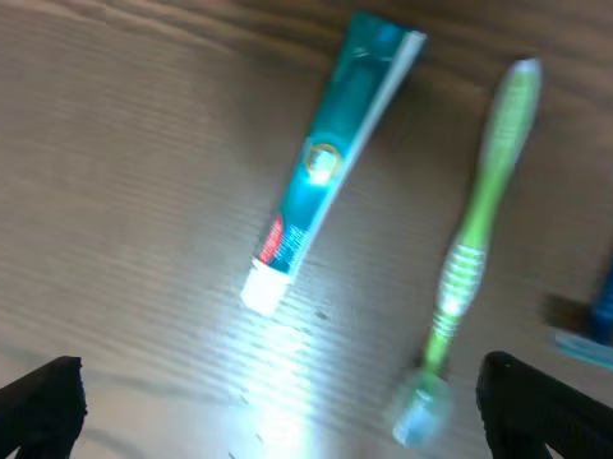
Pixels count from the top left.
Question: what correction lines the end effector up with the green toothbrush at (424, 400)? horizontal and vertical
[1] right 0.080 metres, down 0.101 metres [2] right 0.080 metres, up 0.101 metres [3] left 0.080 metres, up 0.101 metres [4] left 0.080 metres, down 0.101 metres
Answer: 1

Question: From the fingertips, how far forward (along the gripper axis) is the green toothbrush at (424, 400)?
[1] 0.082 metres [2] 0.372 metres [3] 0.175 metres [4] 0.791 metres
Answer: 1

